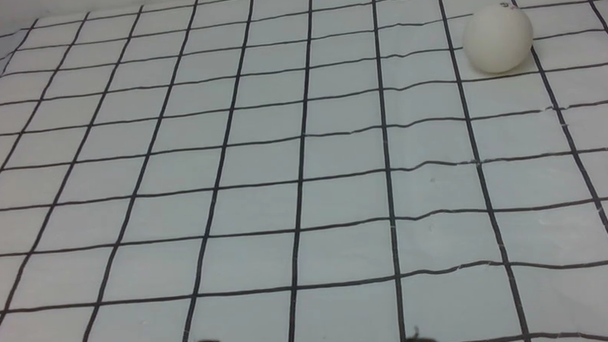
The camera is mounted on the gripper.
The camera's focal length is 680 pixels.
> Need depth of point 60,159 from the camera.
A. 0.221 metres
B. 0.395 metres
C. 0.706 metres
B. 0.395 metres
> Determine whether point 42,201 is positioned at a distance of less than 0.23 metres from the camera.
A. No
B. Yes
A. No
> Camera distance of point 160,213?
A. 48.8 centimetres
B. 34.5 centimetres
B. 34.5 centimetres
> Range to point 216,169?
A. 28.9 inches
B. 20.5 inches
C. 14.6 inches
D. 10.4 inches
C. 14.6 inches
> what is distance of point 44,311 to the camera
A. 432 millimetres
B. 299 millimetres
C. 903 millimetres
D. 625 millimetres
B. 299 millimetres
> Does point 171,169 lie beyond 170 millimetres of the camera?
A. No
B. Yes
B. Yes
